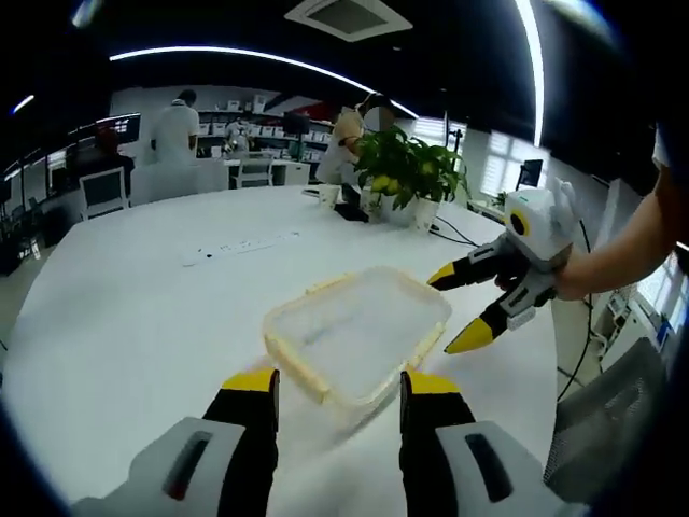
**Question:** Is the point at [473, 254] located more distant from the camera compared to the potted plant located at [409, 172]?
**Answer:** No.

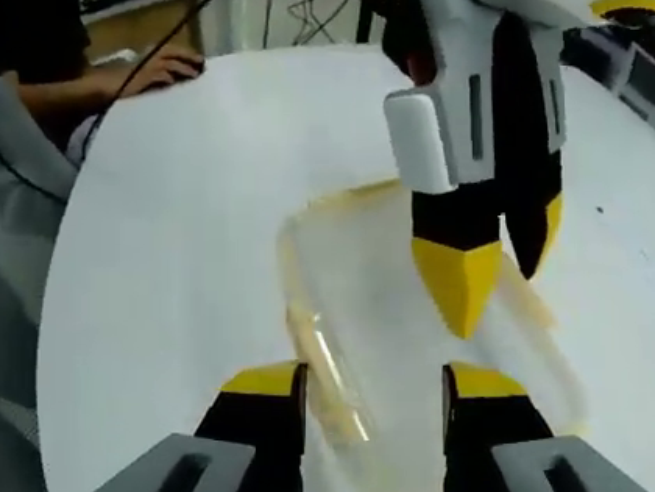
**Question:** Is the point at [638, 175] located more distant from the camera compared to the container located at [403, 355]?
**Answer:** Yes.

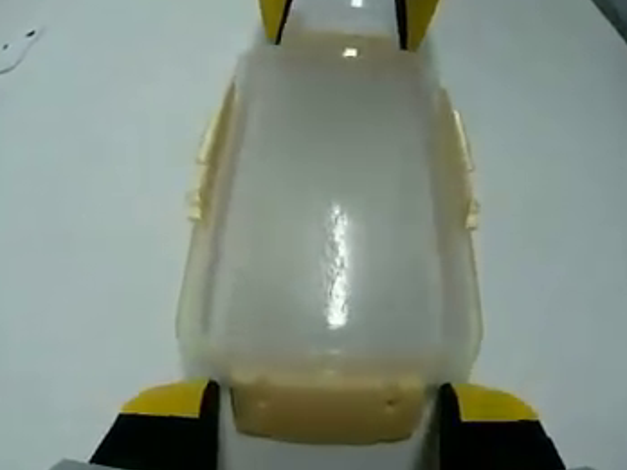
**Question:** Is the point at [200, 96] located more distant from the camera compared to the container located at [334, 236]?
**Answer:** Yes.

